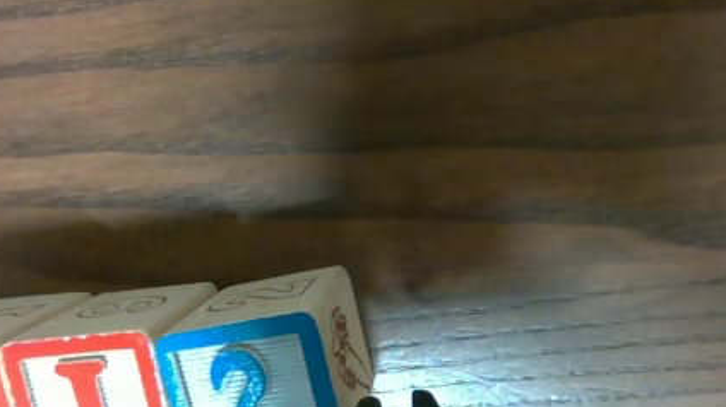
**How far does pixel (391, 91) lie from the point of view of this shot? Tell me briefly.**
Roughly 11.4 cm.

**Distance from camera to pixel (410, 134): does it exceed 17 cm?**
nope

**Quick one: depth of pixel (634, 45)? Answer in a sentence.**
Pixel (634, 45) sits about 10.6 cm away.

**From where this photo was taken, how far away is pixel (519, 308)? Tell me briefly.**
11.5 cm from the camera.

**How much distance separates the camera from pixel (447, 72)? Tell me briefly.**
Estimated at 11.1 cm.

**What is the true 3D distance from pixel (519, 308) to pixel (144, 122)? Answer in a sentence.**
I get 8.9 cm.

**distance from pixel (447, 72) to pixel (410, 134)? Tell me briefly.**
1.4 cm

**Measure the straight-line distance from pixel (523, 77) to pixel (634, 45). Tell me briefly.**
~2.1 cm

